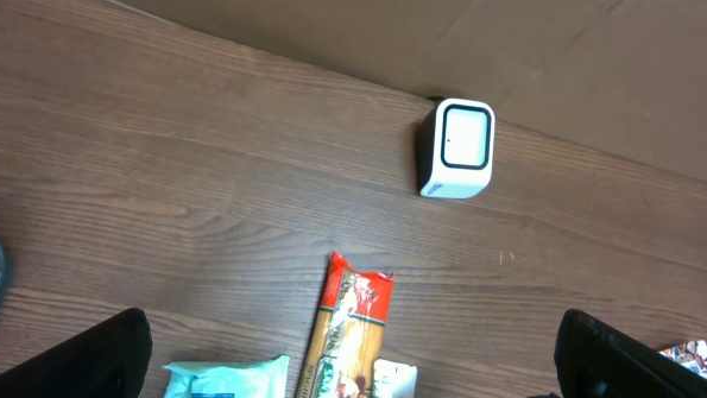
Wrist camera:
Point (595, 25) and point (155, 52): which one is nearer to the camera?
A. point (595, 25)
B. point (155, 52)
A

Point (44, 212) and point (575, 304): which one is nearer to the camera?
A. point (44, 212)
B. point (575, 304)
A

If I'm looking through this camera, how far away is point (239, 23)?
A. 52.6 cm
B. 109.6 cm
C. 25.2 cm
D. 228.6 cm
A

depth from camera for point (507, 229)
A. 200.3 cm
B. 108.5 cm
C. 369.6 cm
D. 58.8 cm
D

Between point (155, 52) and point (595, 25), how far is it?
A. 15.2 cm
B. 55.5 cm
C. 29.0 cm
B

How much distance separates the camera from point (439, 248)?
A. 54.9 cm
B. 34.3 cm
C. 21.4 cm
A

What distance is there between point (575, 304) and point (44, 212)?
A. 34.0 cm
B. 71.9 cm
B

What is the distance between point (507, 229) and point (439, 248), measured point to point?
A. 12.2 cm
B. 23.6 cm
A

